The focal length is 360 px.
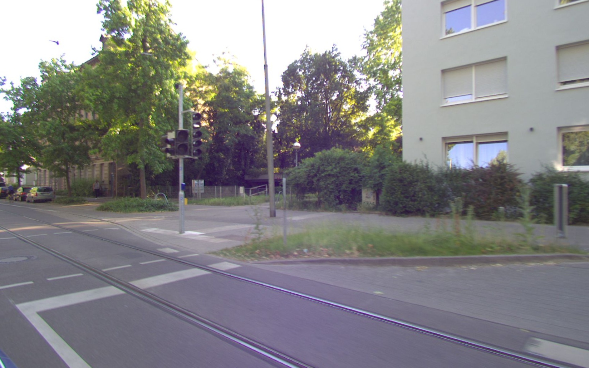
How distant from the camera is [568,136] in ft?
42.8

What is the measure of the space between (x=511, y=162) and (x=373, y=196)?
5.60 m

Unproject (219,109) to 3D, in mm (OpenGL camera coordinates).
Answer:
(-7133, 6857, -33234)

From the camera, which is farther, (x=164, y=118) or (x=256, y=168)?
(x=256, y=168)

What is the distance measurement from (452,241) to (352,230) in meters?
1.94

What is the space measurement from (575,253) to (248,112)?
1347 inches

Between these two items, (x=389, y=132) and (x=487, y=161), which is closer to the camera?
(x=487, y=161)

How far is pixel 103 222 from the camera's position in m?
13.8

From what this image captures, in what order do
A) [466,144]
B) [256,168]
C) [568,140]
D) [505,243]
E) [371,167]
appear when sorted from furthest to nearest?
[256,168] → [371,167] → [466,144] → [568,140] → [505,243]

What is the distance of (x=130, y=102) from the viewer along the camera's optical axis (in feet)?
68.1

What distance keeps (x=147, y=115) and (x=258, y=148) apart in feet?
73.9

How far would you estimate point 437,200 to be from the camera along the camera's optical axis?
45.2ft

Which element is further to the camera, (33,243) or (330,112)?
(330,112)

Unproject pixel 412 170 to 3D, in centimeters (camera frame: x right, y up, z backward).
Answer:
(474, 52, -1453)

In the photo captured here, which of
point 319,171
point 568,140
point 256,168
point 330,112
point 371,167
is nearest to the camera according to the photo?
point 568,140

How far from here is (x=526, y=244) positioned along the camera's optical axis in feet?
23.8

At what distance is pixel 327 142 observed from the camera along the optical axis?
1336 inches

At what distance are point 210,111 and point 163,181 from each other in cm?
834

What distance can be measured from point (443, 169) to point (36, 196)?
33557 millimetres

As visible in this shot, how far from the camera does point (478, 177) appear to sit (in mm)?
13239

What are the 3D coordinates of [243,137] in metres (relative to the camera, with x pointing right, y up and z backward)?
(-5.04, 4.36, -34.51)

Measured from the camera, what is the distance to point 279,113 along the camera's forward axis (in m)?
41.8

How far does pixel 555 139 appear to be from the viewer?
509 inches
